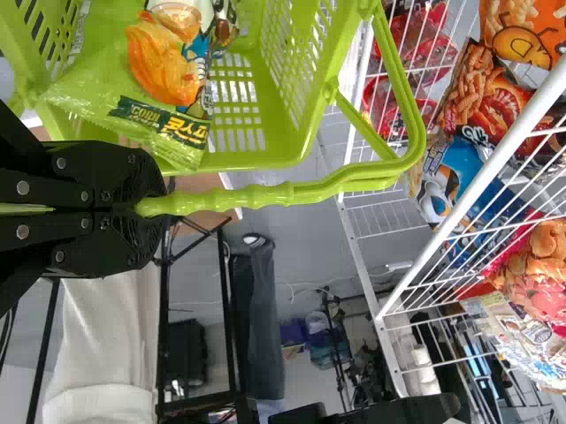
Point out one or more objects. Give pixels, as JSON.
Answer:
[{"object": "crinkled bag", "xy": [172, 132]}, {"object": "slotted basket", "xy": [265, 159]}, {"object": "knobbly green plastic handle", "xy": [265, 197]}]

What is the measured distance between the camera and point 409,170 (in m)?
0.67

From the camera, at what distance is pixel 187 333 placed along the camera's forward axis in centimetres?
361.6

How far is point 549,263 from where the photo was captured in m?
0.39

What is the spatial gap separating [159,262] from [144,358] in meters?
0.35

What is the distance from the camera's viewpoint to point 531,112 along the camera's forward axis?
212 millimetres

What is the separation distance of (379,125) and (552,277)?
396 millimetres

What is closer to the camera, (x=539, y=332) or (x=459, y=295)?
(x=539, y=332)

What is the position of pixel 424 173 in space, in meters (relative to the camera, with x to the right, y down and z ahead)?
(0.258, -0.064, 0.628)

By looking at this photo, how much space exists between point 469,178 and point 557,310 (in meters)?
0.23

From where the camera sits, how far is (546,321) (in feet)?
1.44

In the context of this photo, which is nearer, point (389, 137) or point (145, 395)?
point (389, 137)

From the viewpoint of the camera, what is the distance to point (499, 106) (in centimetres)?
47.2

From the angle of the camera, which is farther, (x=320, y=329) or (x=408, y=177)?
(x=320, y=329)

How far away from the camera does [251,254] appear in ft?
7.88

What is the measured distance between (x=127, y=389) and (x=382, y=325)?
866 millimetres

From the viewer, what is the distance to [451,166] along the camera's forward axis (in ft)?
1.92

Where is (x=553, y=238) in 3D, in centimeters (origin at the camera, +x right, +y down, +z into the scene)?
(30.1, 3.3, 38.2)
